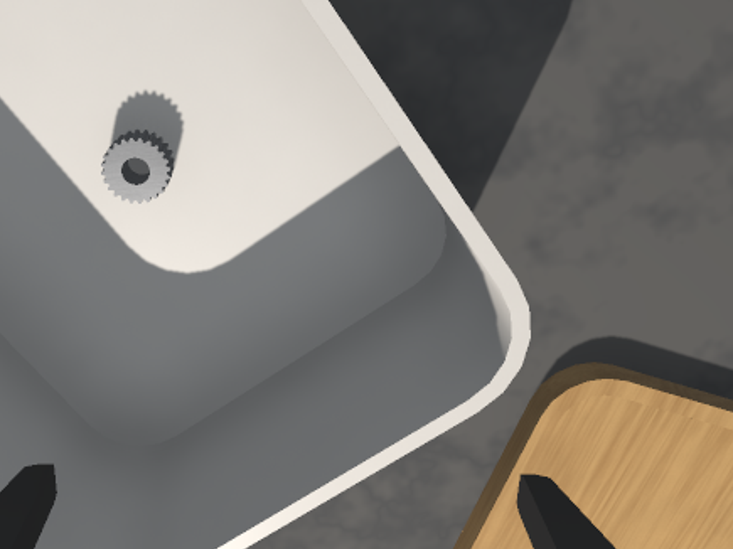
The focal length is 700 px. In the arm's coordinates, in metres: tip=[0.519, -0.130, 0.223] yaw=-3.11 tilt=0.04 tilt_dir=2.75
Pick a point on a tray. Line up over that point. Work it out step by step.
Tray: at (647, 484)
Where the gripper would land: (272, 171)
Gap right in the image ≈ 0.165 m
Gap up in the image ≈ -0.146 m
Image right, in the arm's axes = (cos(yaw), sin(yaw)) = (cos(-3.11), sin(-3.11)) = (-1.000, -0.032)
Image up, in the arm's axes = (-sin(yaw), cos(yaw)) = (0.032, -1.000)
Move = gap right × image right + gap up × image up = 0.165 × (-1.000, -0.032) + (-0.146) × (0.032, -1.000) = (-0.170, 0.141) m
New position = tip + move = (0.519, -0.130) + (-0.170, 0.141) = (0.349, 0.011) m
Distance to move = √((-0.170)² + 0.141²) = 0.221 m
Lined up before moving (within 0.02 m)? 0.221 ≥ 0.02, so no
